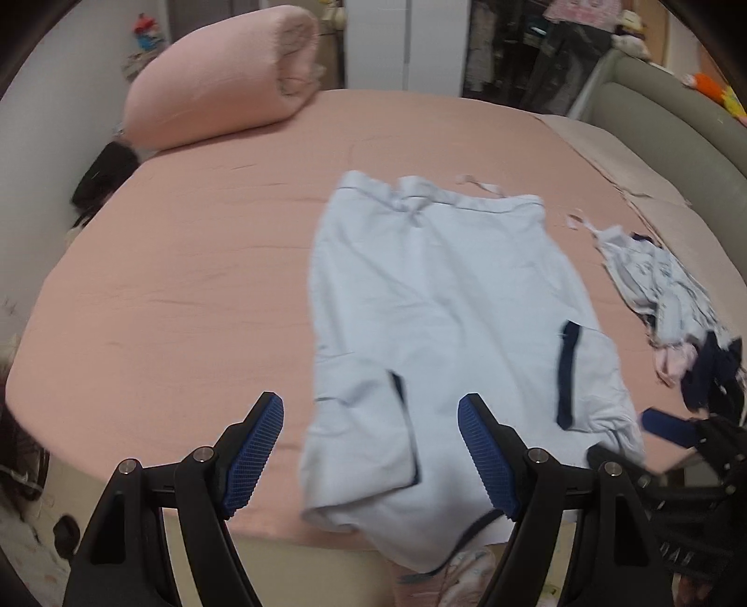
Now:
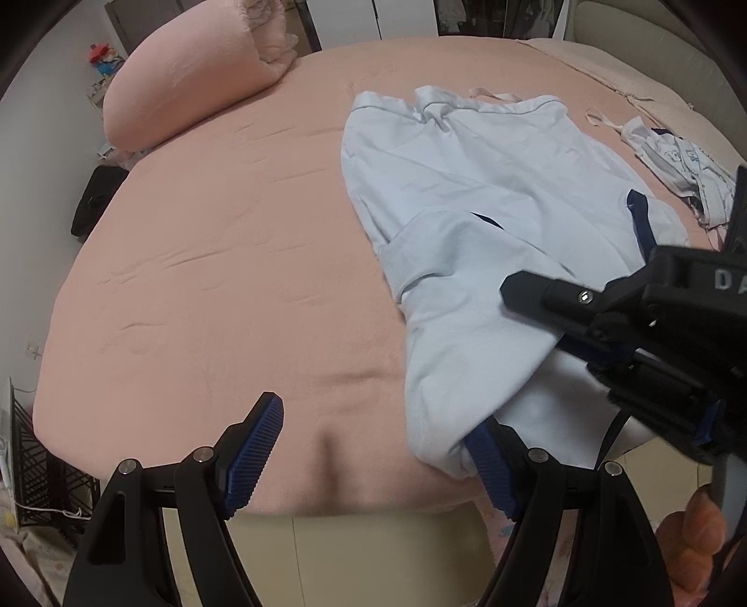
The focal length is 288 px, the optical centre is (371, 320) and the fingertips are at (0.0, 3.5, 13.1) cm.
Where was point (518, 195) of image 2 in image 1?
[448, 319]
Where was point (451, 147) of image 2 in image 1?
[412, 249]
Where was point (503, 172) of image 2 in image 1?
[443, 294]
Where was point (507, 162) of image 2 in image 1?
[450, 284]
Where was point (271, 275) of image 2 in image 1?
[232, 345]
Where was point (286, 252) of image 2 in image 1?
[247, 328]
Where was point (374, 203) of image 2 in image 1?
[324, 306]
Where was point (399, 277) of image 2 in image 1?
[319, 388]
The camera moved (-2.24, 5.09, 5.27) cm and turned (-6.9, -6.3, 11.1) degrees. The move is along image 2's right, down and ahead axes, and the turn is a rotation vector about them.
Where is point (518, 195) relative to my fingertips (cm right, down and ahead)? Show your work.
Match in image 1: (448, 319)
Lens distortion: too large to triangulate
Depth ≈ 18.6 cm
Right of the camera ≈ 11.4 cm
Down from the camera ≈ -9.7 cm
From the fingertips = (right, down, depth) - fingertips = (11.4, -9.7, 18.6) - (0.0, 3.5, 13.1) = (11.4, -13.2, 5.5) cm
If I closed now, would that point be between the fingertips? no
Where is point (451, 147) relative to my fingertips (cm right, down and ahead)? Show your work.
Match in image 1: (412, 249)
Lens distortion: too large to triangulate
Depth ≈ 24.9 cm
Right of the camera ≈ 8.3 cm
Down from the camera ≈ -17.8 cm
From the fingertips = (right, down, depth) - fingertips = (8.3, -17.8, 24.9) - (0.0, 3.5, 13.1) = (8.3, -21.3, 11.8) cm
If I closed now, would that point be between the fingertips? no
